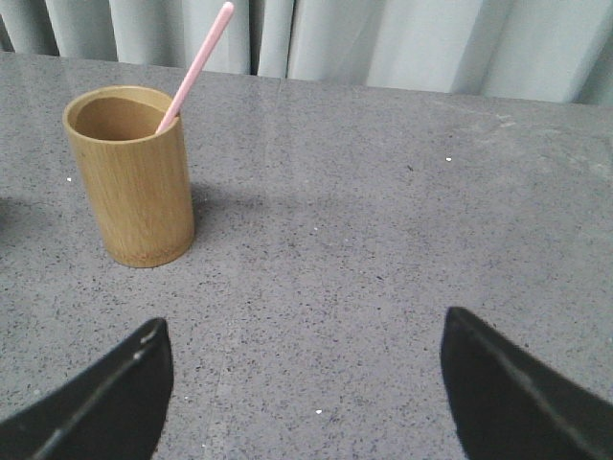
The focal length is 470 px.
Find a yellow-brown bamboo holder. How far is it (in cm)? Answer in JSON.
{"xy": [132, 177], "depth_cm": 33.5}
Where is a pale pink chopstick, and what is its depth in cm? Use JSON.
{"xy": [196, 66], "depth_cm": 31.9}
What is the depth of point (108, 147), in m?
0.315
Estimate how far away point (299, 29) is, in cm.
63.4
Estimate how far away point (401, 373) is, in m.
0.352
